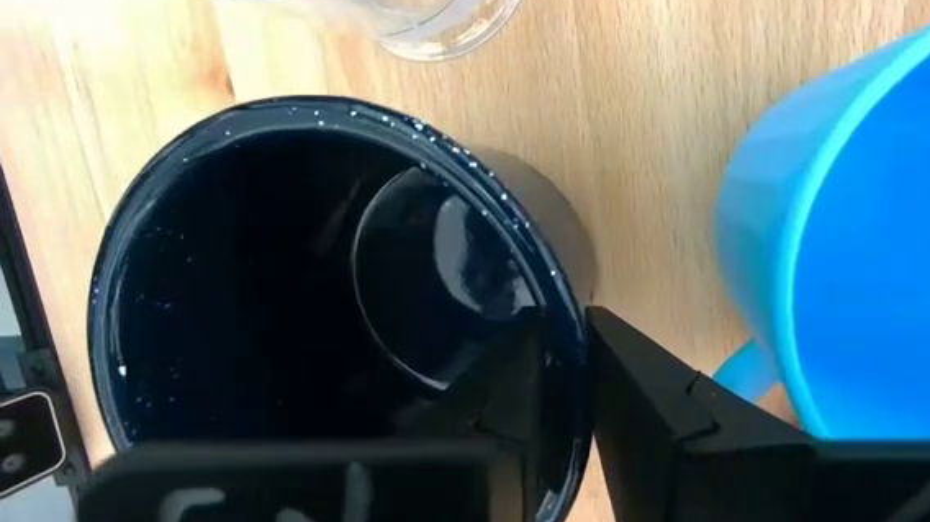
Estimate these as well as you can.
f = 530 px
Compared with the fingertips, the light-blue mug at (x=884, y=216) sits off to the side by 0.093 m right.
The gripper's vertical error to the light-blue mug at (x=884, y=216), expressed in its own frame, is 0.009 m up.
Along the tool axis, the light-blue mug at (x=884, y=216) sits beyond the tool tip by 0.045 m.
